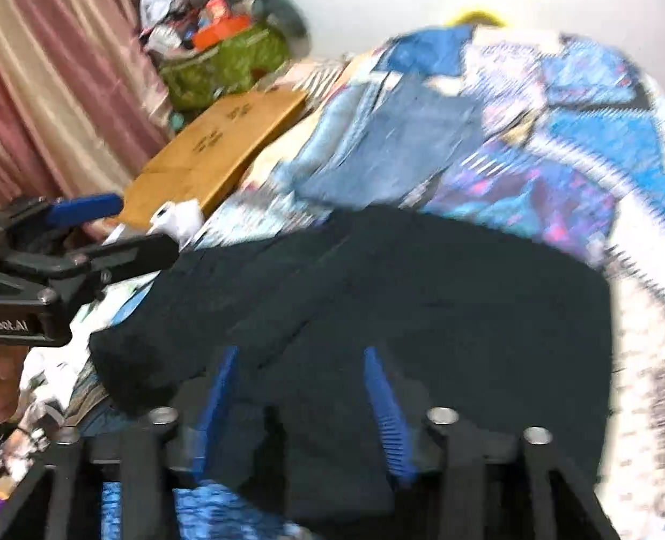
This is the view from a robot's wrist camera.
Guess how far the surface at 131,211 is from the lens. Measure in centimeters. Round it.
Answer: Approx. 62 centimeters
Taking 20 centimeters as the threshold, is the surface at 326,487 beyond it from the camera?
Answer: No
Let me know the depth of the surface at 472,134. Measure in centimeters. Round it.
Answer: Approx. 44 centimeters
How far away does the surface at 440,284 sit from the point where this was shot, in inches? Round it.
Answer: Approx. 8 inches
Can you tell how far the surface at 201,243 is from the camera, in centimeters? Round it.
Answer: Approx. 44 centimeters
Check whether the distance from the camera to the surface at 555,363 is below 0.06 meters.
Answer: No
